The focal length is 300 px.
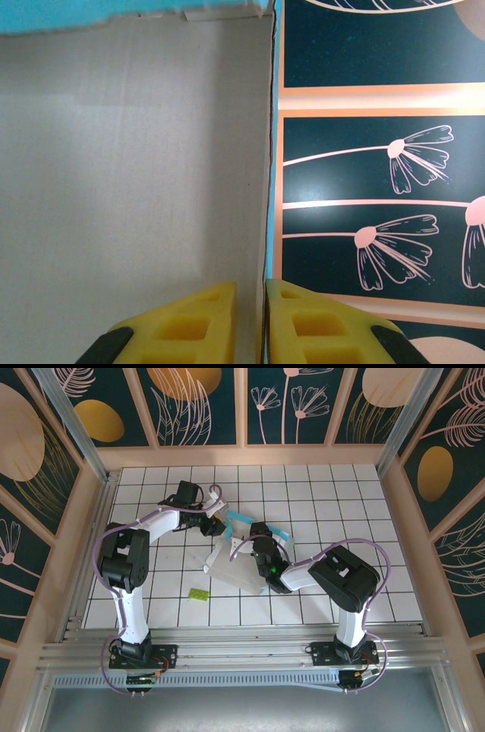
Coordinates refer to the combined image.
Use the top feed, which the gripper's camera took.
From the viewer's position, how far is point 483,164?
42.1cm

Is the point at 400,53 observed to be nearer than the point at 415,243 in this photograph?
Yes

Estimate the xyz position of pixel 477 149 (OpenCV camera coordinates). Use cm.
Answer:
(33.2, -5.1, 41.7)

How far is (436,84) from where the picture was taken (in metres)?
0.40

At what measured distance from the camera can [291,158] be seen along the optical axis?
0.47 m

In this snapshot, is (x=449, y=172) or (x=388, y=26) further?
(x=449, y=172)

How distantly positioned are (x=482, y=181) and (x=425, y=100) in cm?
14.7

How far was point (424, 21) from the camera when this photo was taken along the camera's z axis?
1.261 ft

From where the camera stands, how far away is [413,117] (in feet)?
1.38

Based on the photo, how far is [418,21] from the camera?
385 millimetres

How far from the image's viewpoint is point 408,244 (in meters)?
0.48

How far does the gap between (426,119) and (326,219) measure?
20.5 centimetres

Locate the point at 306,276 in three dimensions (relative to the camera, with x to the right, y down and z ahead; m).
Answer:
(0.114, 0.161, 0.528)

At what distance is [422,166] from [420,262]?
0.531ft

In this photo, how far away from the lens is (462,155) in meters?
0.42

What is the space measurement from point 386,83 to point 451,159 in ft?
0.48

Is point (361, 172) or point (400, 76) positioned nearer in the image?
point (400, 76)

